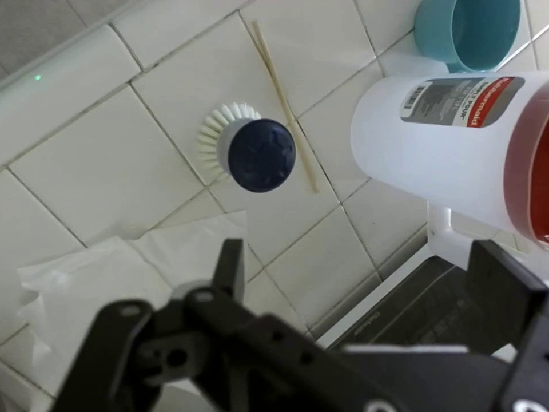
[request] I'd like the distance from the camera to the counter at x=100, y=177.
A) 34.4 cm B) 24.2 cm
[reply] A
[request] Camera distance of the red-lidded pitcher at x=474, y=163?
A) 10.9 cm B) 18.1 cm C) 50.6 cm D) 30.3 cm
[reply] D
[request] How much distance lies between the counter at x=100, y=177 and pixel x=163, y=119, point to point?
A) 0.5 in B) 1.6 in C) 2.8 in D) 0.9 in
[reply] C
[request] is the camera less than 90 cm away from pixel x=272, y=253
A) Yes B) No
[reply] A
